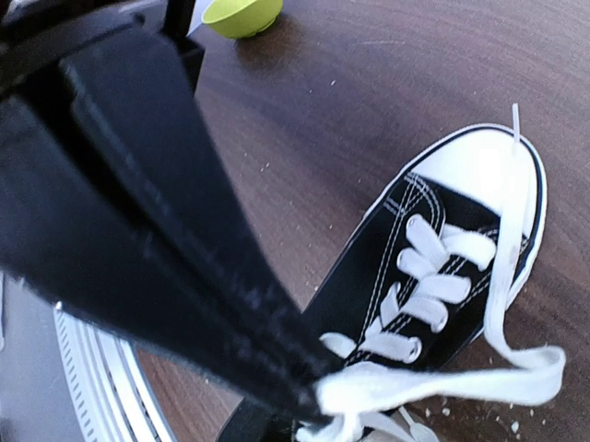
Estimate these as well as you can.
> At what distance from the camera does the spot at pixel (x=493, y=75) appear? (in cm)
19.1
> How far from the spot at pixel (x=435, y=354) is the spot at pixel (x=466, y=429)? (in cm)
6.2
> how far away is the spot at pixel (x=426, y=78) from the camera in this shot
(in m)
0.216
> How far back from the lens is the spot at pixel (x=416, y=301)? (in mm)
111
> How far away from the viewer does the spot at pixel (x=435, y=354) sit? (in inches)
4.4
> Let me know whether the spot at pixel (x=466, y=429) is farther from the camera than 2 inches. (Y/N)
Y
